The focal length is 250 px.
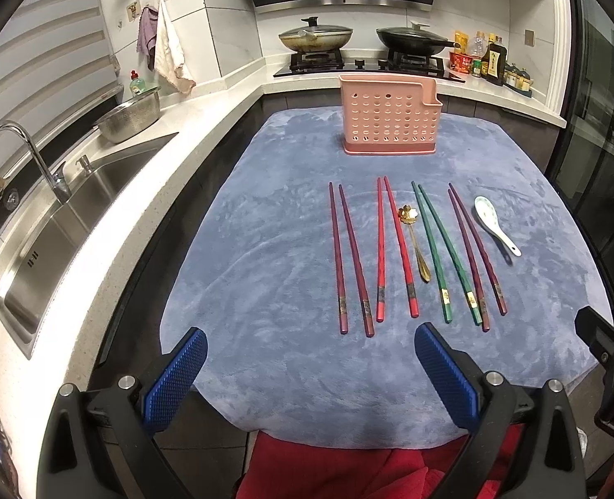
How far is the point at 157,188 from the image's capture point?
0.345m

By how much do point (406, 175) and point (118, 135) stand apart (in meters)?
0.832

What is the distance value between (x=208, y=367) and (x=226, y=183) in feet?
1.059

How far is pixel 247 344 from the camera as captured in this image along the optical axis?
249 mm

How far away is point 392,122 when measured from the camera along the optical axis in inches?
15.31

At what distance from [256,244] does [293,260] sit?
0.192ft

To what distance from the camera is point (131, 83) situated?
0.660 metres

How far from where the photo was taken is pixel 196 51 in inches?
24.95

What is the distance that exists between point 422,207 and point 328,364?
251 mm

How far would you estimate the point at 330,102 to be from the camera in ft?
2.575

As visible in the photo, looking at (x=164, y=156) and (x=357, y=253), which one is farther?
(x=164, y=156)

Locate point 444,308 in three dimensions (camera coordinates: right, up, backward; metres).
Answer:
(0.148, -0.063, -0.240)

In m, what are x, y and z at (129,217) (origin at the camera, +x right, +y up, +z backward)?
(-0.262, 0.047, -0.307)

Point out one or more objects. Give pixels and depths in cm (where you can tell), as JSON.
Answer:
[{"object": "steel sink", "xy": [56, 232]}, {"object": "metal colander", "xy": [131, 116], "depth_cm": 56.6}, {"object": "tap", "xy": [41, 164]}, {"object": "pink perforated utensil holder", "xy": [389, 115], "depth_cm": 37.9}, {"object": "gold spoon", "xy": [416, 240], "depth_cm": 30.6}, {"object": "blue cloth", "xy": [275, 240], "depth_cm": 33.4}]

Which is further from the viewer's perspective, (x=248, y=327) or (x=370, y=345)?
(x=248, y=327)

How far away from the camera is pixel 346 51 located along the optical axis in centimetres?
102.2

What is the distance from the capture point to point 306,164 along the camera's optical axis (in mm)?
444

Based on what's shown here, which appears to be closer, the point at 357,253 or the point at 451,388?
the point at 451,388
